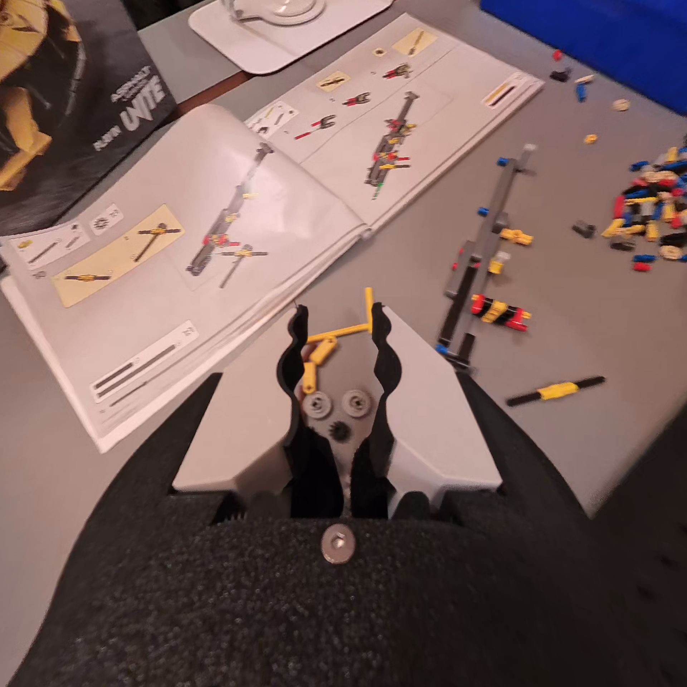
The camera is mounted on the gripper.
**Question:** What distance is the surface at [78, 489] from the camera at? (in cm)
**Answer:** ~19.5 cm.

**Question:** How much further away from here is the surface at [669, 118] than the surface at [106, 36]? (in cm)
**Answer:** ~4.6 cm.

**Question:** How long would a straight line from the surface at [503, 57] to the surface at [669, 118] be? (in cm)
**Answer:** ~17.8 cm.

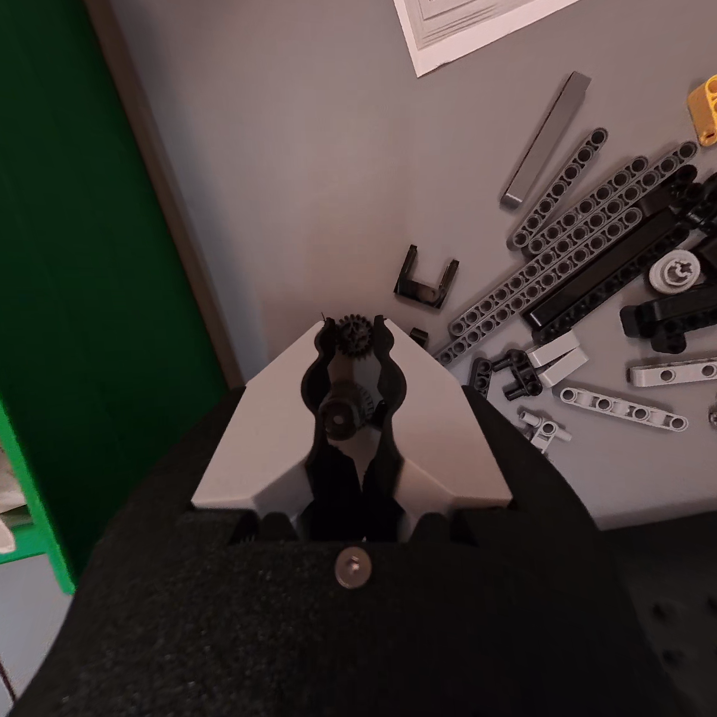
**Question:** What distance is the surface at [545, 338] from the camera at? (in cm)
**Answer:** ~14.0 cm.

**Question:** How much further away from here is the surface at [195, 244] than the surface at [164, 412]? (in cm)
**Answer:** ~4.8 cm.

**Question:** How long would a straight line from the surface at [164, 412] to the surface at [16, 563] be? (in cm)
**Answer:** ~22.1 cm.

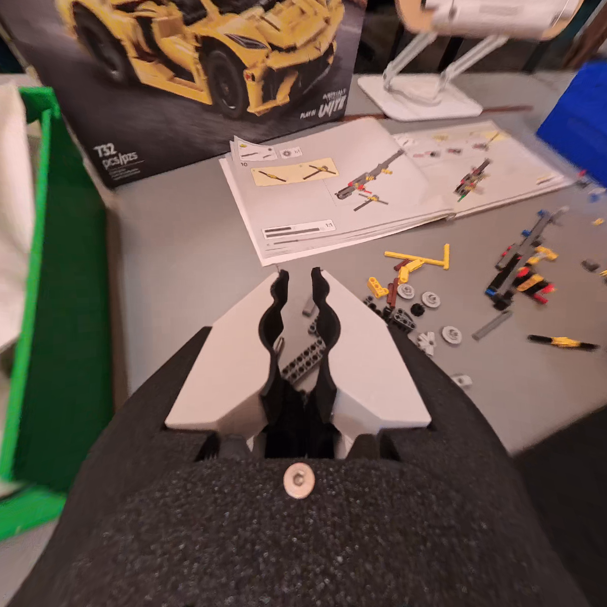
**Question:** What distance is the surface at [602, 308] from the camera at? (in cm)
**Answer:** ~29.6 cm.

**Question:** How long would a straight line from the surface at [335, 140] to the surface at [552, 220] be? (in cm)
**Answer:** ~33.0 cm.

